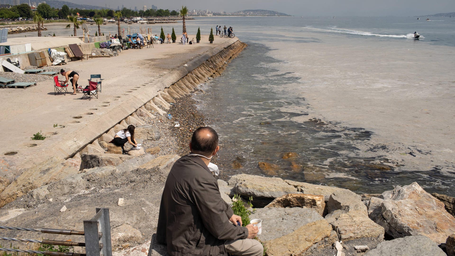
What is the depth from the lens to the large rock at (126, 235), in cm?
415.2
